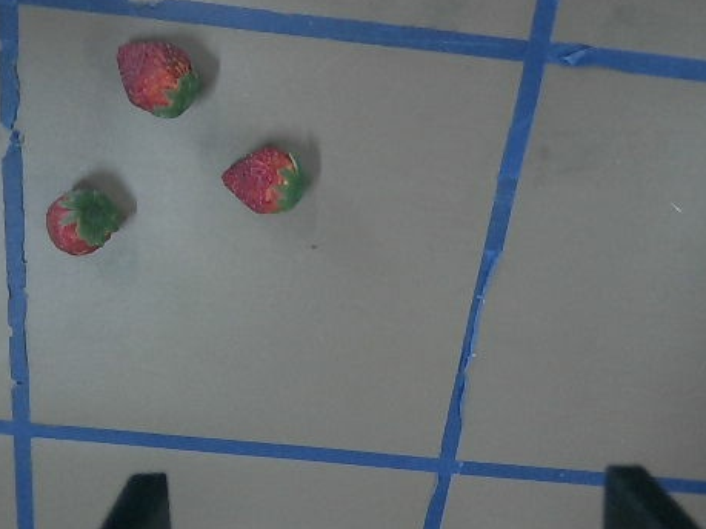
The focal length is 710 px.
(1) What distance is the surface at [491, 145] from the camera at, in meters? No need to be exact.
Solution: Somewhere near 0.35 meters.
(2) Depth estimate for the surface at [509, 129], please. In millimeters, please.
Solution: It's roughly 344 millimeters from the lens.
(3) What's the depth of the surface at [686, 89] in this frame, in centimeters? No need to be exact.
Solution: Its depth is about 34 centimeters.
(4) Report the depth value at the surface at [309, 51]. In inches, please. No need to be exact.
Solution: Close to 13 inches.
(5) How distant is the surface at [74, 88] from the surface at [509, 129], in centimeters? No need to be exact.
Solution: My estimate is 21 centimeters.
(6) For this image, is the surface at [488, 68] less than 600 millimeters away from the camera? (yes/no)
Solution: Yes.
